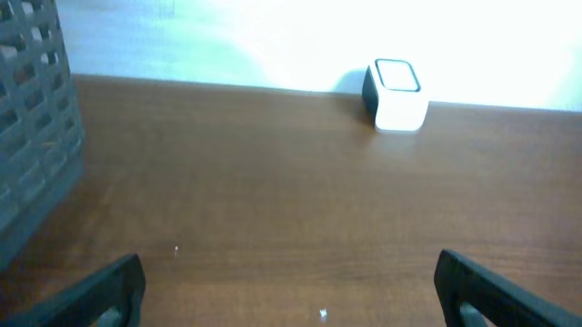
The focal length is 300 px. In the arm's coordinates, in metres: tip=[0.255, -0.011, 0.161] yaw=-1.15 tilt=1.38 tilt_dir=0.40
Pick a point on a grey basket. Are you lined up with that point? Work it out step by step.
Grey basket: pixel (41, 128)
Where the gripper would land, going straight down: below the picture
Error right in the picture: about -0.227 m
Error up in the picture: about 0.181 m
Picture right, in the arm's axes = (cos(yaw), sin(yaw)) = (cos(-1.15), sin(-1.15)) = (0.408, -0.913)
Picture up, in the arm's axes = (-sin(yaw), cos(yaw)) = (0.913, 0.408)
Move = error right * picture right + error up * picture up = -0.227 * (0.408, -0.913) + 0.181 * (0.913, 0.408) = (0.073, 0.281) m
Goal = tip + move = (0.255, -0.011) + (0.073, 0.281) = (0.328, 0.270) m
Distance to move = sqrt(0.073^2 + 0.281^2) = 0.290 m
Lined up (within 0.02 m)? 0.290 >= 0.02, so no
